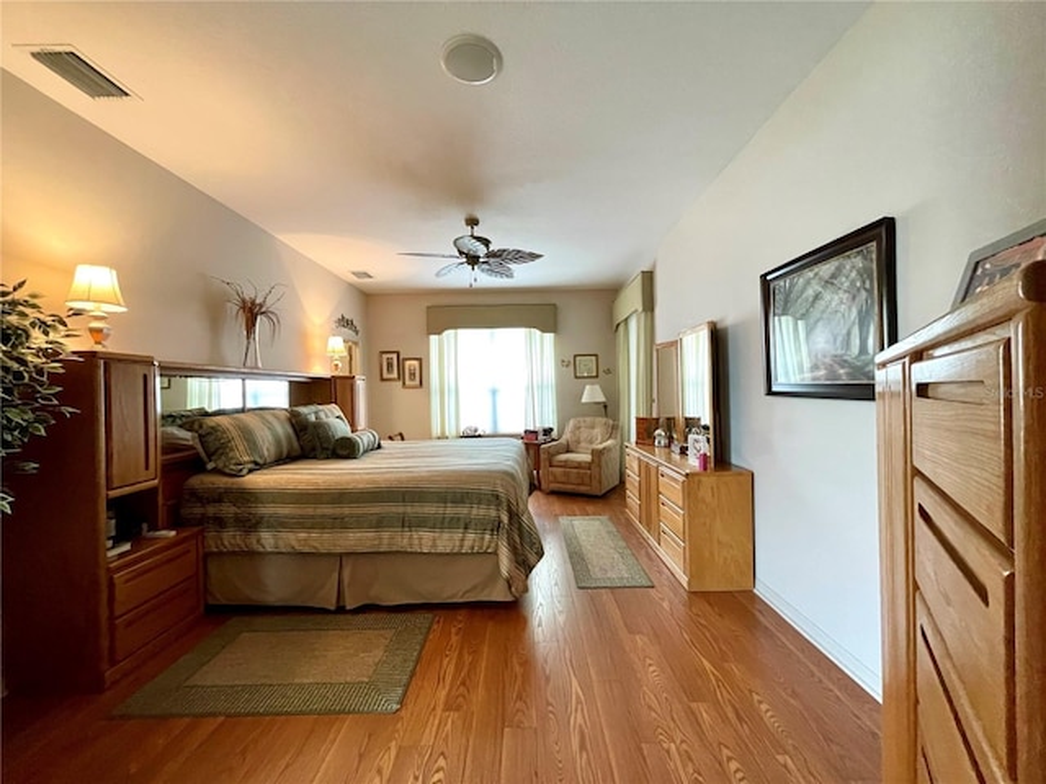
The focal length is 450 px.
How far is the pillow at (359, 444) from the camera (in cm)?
333.4
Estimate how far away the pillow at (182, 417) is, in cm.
277.8
